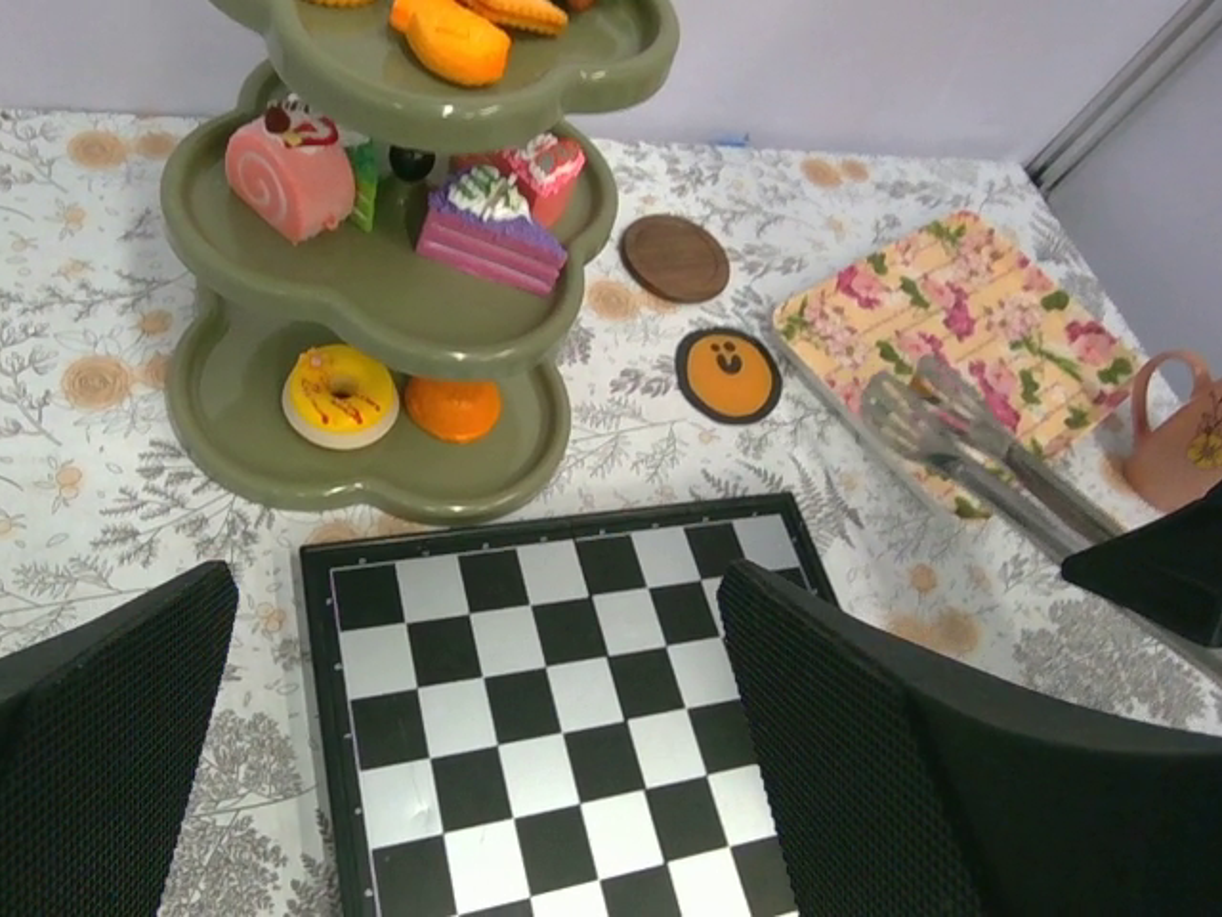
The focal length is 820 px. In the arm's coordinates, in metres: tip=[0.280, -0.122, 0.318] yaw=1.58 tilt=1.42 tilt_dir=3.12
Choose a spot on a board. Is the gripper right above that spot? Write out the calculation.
Board: pixel (472, 765)
Where the gripper would land: (358, 811)
Error right in the picture: about 0.054 m
Error up in the picture: about 0.024 m
Picture right, in the arm's axes = (cos(yaw), sin(yaw)) = (cos(1.58), sin(1.58)) = (-0.009, 1.000)
Picture up, in the arm's axes = (-sin(yaw), cos(yaw)) = (-1.000, -0.009)
Move = error right * picture right + error up * picture up = 0.054 * (-0.009, 1.000) + 0.024 * (-1.000, -0.009) = (-0.024, 0.054) m
Target = tip + move = (0.280, -0.122) + (-0.024, 0.054) = (0.256, -0.068) m
Distance to move = sqrt((-0.024)^2 + 0.054^2) = 0.059 m
Lined up (within 0.02 m)? 0.059 >= 0.02, so no
